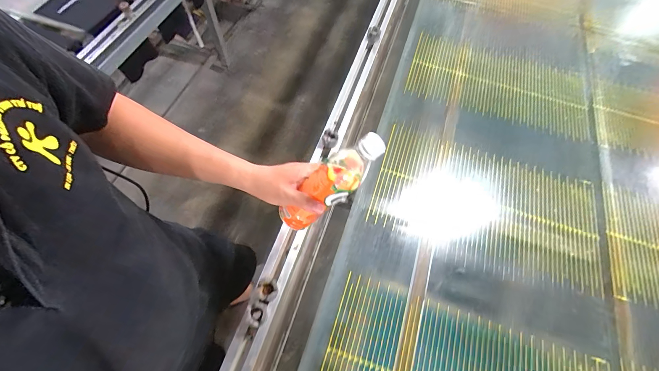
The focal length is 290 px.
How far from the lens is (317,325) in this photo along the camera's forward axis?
0.540 metres

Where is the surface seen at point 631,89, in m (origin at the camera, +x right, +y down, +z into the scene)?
(0.957, -0.304, 0.928)

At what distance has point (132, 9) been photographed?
2.961 feet

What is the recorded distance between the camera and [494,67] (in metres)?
0.875

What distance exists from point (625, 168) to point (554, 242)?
0.298m

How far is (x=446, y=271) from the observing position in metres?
0.602

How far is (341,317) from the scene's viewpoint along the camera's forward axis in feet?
1.806

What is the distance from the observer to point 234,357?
495mm

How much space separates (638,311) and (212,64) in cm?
223.6

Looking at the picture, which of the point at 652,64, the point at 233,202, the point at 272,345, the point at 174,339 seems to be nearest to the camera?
the point at 174,339

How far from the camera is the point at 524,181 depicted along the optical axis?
691 millimetres

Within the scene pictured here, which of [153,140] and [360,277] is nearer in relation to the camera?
[153,140]

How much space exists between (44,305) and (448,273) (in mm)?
603

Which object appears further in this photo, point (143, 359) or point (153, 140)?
point (153, 140)

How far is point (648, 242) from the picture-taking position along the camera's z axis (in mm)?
678

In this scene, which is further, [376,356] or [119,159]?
[376,356]

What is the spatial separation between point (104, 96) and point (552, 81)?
3.637ft

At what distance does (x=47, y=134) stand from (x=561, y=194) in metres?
0.896

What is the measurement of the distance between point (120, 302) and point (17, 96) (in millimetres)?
185

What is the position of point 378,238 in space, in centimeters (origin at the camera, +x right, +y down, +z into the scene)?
(10.3, 11.3, 62.4)

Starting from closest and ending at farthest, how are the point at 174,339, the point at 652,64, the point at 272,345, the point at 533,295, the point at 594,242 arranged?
the point at 174,339, the point at 272,345, the point at 533,295, the point at 594,242, the point at 652,64

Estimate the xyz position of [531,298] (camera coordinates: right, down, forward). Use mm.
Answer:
(394, 220, 573)

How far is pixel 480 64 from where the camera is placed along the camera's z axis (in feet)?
2.831
